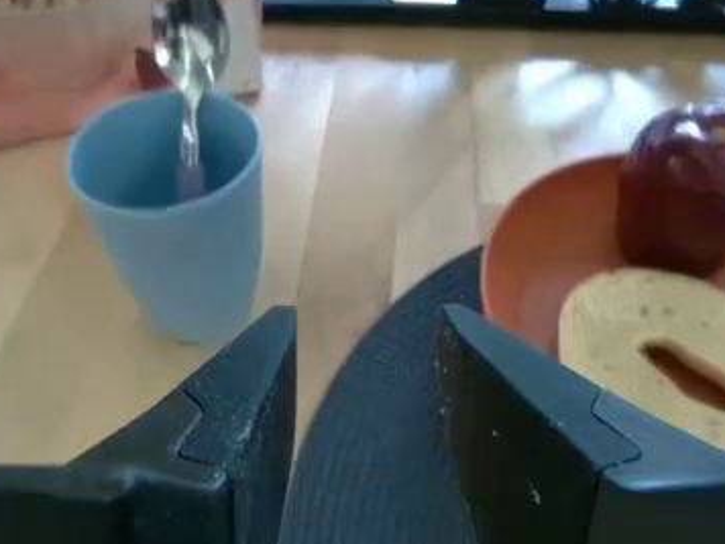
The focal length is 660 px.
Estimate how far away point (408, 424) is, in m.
0.28
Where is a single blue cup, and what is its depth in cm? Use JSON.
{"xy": [165, 239], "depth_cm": 24.9}
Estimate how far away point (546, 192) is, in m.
0.33
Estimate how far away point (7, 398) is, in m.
0.30
